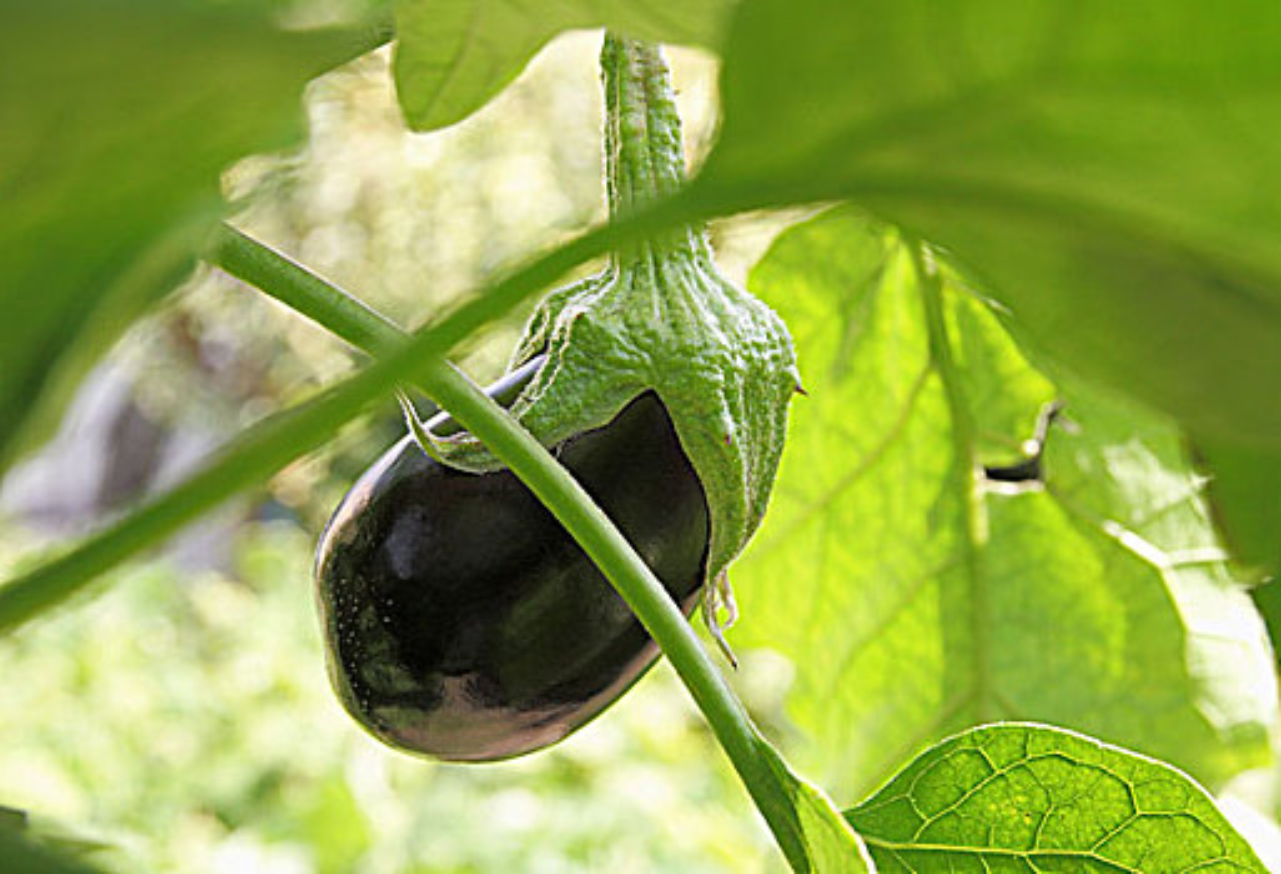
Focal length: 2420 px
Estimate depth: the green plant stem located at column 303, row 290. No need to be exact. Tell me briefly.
Looks like 43 cm.

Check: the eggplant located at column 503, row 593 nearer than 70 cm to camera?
yes

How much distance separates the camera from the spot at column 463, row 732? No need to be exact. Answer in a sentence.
I'd estimate 50 cm.

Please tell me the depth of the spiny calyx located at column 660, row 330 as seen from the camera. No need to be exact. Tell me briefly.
49 cm from the camera.

